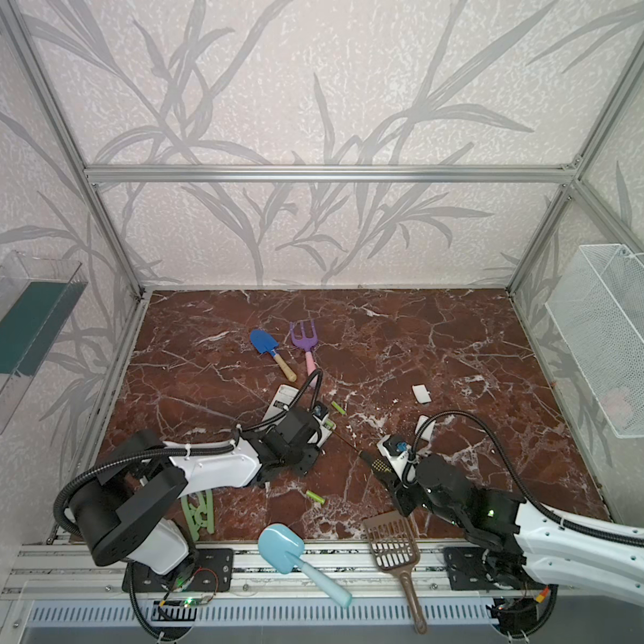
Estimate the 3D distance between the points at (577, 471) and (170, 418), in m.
0.95
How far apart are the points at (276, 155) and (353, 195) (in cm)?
22.7
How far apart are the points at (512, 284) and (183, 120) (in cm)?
106.1
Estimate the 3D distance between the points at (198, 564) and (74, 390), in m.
0.52
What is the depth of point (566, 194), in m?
1.00
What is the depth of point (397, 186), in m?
1.03
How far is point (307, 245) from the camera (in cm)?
117.2
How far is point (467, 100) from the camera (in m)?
0.87
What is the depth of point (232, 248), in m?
1.18
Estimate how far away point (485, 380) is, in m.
1.04
